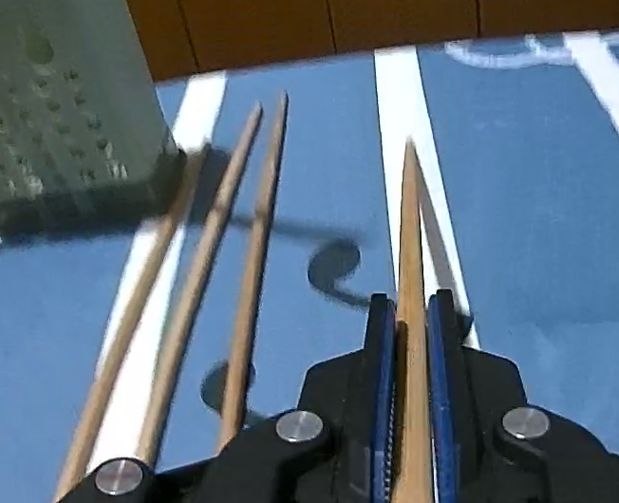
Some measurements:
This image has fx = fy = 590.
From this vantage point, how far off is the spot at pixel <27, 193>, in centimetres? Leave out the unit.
30.5
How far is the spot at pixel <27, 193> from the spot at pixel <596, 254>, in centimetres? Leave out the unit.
29.6
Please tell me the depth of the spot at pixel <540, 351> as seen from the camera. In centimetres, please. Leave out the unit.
20.8
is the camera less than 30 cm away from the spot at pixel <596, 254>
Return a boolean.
True
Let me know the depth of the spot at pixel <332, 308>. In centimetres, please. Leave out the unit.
24.6
